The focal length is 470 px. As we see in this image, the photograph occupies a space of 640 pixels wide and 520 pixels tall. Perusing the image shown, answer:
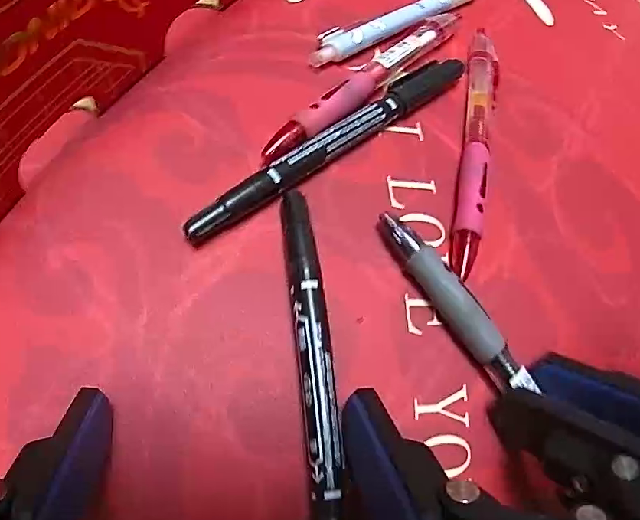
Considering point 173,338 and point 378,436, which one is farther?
point 173,338

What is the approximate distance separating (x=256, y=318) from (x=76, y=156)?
85mm

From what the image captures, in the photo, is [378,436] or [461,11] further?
[461,11]

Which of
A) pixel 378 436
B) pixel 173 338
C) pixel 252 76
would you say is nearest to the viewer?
pixel 378 436

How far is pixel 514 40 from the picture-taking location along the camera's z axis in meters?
0.225

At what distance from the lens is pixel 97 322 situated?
0.406 ft

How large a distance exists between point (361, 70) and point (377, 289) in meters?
0.088

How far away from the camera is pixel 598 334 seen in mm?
156

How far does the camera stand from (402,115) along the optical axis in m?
0.179

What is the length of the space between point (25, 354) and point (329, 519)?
9.8 centimetres

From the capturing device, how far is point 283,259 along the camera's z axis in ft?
0.471

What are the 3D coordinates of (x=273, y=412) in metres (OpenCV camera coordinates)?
(-0.012, 0.042, 0.124)

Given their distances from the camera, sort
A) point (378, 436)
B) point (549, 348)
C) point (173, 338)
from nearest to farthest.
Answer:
point (378, 436)
point (173, 338)
point (549, 348)

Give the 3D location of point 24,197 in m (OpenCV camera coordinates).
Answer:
(-0.099, -0.022, 0.135)

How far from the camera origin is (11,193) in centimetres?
12.9

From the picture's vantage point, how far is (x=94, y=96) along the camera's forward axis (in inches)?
5.66

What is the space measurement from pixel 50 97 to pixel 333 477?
0.139 metres

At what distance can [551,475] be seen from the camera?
0.106m

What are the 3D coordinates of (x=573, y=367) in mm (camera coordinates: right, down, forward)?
(78, 31, 125)

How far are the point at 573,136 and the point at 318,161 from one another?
136 mm

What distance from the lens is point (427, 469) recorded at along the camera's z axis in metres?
0.088

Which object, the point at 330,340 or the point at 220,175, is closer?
the point at 330,340

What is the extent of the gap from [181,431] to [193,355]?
0.022 m
